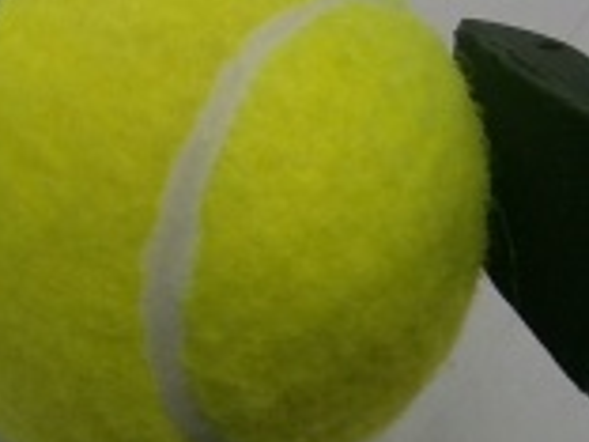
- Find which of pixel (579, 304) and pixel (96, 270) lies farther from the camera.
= pixel (579, 304)
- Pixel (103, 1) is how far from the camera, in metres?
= 0.062
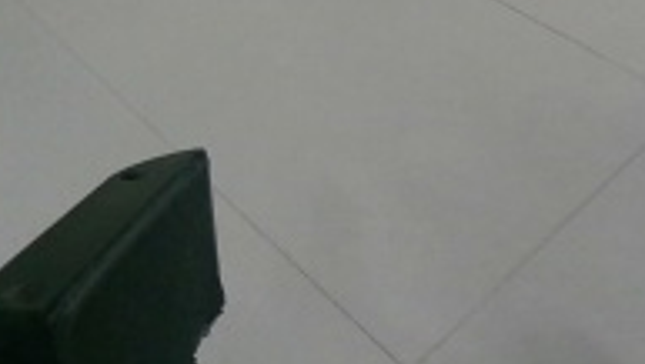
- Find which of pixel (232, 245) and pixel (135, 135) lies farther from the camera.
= pixel (135, 135)
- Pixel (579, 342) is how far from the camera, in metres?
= 0.133
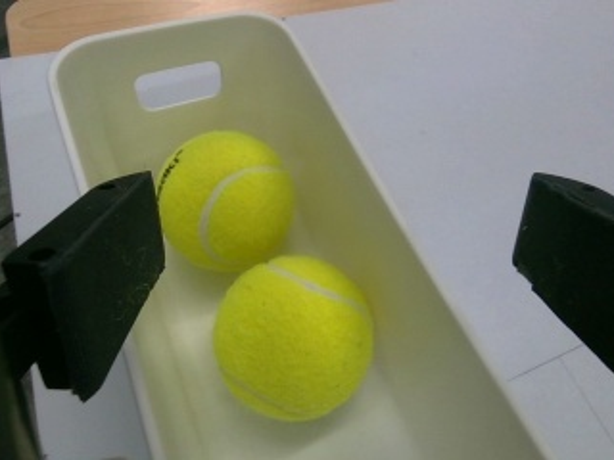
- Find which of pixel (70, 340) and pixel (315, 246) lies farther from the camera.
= pixel (315, 246)
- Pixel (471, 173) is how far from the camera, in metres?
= 0.277
